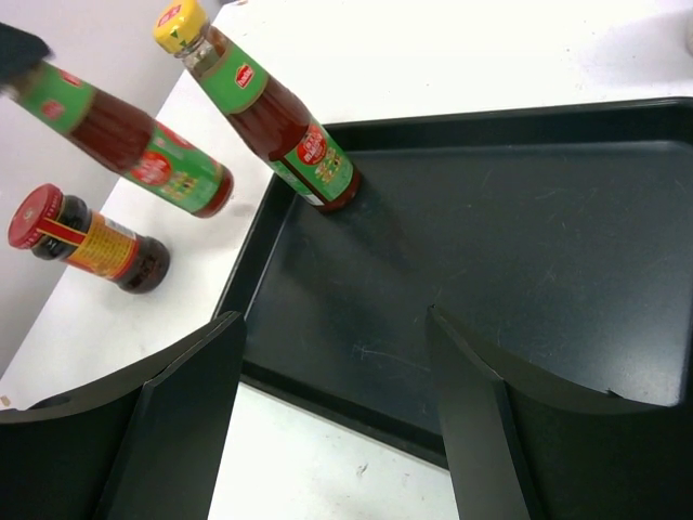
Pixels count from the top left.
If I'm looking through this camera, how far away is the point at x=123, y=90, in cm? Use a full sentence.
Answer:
The distance between the lens and the point at x=123, y=90 is 66.9 centimetres.
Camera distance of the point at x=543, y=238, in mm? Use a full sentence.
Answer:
From the viewpoint of this photo, the point at x=543, y=238 is 276 millimetres away.
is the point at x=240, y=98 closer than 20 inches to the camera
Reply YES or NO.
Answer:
YES
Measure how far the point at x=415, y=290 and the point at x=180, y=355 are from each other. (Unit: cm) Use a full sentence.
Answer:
The distance separating the point at x=415, y=290 and the point at x=180, y=355 is roughly 22.5 centimetres.
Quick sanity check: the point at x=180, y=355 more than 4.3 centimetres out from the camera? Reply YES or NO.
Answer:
YES
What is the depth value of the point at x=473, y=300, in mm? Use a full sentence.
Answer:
The distance between the lens and the point at x=473, y=300 is 283 millimetres.
